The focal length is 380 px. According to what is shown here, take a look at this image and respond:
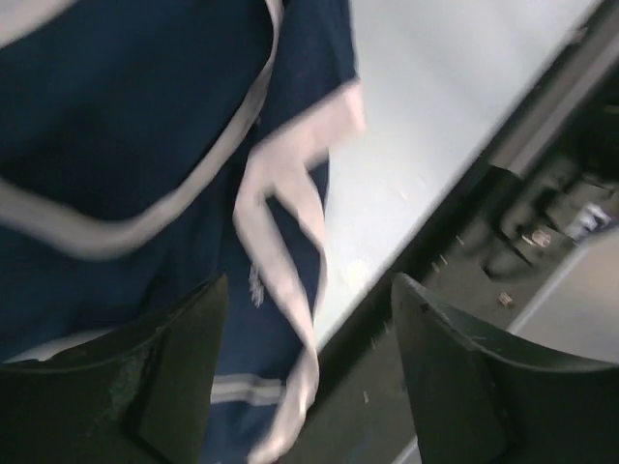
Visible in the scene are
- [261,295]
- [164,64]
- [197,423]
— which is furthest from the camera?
[261,295]

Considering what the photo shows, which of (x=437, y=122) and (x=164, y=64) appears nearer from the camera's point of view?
(x=164, y=64)

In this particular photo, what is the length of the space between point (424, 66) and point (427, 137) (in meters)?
0.036

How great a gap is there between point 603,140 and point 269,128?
0.220 metres

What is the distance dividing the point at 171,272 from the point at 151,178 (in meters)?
0.046

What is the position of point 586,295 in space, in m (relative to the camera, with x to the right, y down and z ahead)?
(0.252, 0.056, 0.345)

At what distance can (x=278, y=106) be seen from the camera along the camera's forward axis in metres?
0.137

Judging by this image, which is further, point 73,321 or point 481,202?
point 481,202

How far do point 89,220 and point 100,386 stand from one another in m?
0.111

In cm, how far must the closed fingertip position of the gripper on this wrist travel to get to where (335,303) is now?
8.3

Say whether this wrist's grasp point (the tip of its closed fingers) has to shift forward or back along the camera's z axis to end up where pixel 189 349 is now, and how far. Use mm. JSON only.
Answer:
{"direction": "back", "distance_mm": 46}

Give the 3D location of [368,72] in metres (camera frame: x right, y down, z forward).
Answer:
(0.026, -0.075, 0.173)

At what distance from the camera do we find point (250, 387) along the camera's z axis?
8.92 inches

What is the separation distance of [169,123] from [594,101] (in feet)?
0.820

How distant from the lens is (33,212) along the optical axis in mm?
143

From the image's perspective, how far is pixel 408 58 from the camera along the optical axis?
0.178m

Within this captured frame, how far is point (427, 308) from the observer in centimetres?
10.5

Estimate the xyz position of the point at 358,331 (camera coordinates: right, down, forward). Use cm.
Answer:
(3.2, 6.8, 26.6)

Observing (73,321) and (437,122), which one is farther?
(437,122)

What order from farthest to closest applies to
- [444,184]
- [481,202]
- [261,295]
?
1. [481,202]
2. [444,184]
3. [261,295]

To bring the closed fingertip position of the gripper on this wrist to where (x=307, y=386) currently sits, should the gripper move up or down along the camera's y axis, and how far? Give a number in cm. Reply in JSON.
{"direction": "down", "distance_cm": 6.7}

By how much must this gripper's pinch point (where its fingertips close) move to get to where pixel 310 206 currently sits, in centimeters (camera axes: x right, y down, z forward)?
(0.1, -3.1, 3.2)

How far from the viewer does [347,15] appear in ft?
0.459

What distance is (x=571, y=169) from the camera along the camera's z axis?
0.815 feet

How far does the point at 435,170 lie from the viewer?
21.4 cm

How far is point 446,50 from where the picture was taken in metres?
0.184
